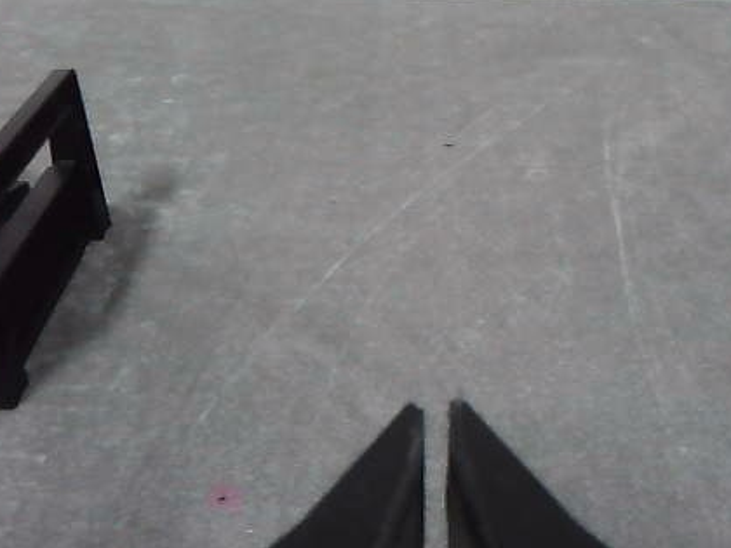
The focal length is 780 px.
camera-nearest of the spot at (430, 192) and the spot at (481, 503): the spot at (481, 503)
the spot at (211, 61) camera depth: 550 mm
the spot at (402, 541) range from camera: 94 mm
the spot at (437, 421) z distance from camera: 280 mm
depth reading for the spot at (641, 322): 323 mm
the spot at (47, 333) camera distance: 320 mm
Euclidean distance the spot at (641, 322) to the spot at (47, 333): 239 mm
